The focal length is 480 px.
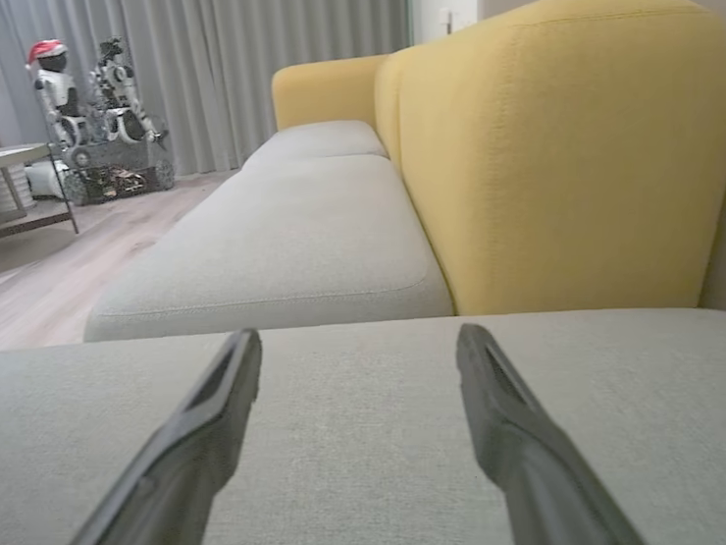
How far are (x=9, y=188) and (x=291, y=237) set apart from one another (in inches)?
121.02

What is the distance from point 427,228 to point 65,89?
11.363 feet

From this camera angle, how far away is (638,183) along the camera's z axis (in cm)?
57.4

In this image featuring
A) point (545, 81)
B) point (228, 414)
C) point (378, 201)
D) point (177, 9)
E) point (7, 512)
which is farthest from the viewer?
point (177, 9)

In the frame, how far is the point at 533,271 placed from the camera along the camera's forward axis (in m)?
0.622

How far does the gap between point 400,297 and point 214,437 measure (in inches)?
24.65

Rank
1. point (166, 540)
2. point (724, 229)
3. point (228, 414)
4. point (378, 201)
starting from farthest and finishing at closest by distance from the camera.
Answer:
point (378, 201) > point (724, 229) > point (228, 414) > point (166, 540)

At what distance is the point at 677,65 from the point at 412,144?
2.441 feet

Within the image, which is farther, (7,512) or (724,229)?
(724,229)

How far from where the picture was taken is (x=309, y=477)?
0.304m

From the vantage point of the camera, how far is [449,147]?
73.8 centimetres

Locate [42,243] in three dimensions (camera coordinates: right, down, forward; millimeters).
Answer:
(-1627, -150, 2404)

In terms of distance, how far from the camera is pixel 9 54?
3567 mm

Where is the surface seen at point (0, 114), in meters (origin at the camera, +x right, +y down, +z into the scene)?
(-2.663, -1.163, 3.491)

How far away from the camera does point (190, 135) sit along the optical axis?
382.2 centimetres

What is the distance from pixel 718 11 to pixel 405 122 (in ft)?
2.803

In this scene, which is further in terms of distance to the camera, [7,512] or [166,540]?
[7,512]

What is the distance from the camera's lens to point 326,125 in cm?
269.0

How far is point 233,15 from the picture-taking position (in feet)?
11.623

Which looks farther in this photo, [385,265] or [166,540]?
[385,265]

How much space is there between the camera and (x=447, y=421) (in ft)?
1.136

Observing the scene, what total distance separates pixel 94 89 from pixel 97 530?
13.042ft

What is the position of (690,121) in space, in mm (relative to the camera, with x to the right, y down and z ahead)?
(366, -169, 551)
